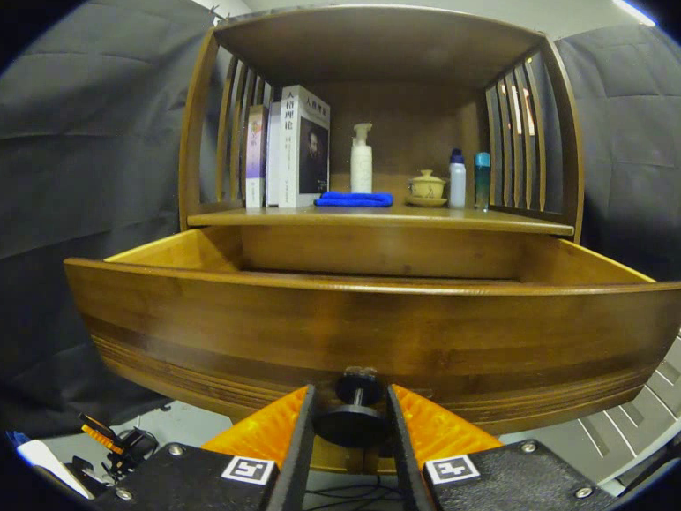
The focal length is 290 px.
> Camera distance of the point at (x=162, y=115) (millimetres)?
796 mm
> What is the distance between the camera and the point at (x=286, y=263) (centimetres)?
48.4 cm
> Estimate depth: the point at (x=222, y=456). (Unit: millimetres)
65 mm
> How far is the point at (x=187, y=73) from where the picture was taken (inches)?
32.7 in
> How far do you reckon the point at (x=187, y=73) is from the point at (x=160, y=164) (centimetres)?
49.7 cm
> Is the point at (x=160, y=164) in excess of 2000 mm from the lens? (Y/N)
N
